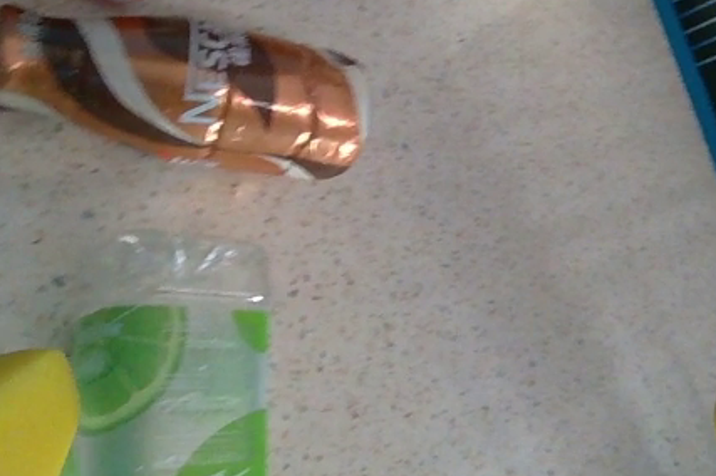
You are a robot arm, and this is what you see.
> Tell me: left or right, which way does the green lime label seen at column 168, row 418 have to move in this photo to be in line with the gripper?
right
> Should the gripper be moved down or up in the picture so that it moves toward the green lime label seen at column 168, row 418?
down
